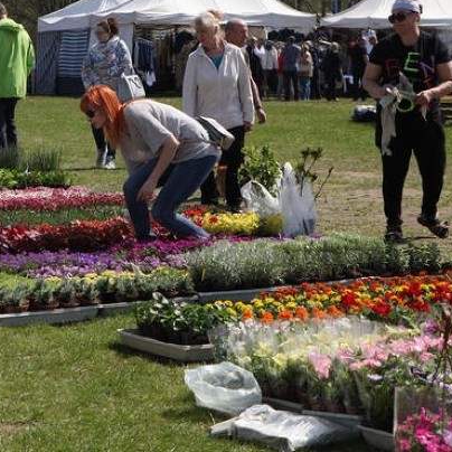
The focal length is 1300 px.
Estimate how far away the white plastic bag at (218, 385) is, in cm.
573.8
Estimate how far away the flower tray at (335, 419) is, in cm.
532.0
